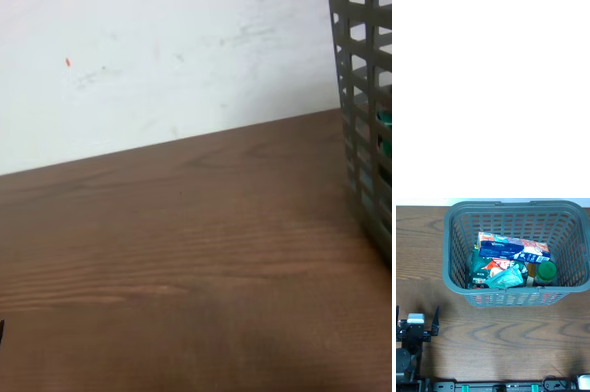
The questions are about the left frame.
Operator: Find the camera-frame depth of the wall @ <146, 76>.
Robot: Roughly 56.2 cm.
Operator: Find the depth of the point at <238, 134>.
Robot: Roughly 59.1 cm.
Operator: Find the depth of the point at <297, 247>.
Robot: Roughly 35.0 cm.
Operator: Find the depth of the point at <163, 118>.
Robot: Roughly 60.0 cm.
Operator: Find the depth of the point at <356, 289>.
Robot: Roughly 29.8 cm.
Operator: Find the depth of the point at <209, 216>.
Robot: Roughly 41.9 cm.
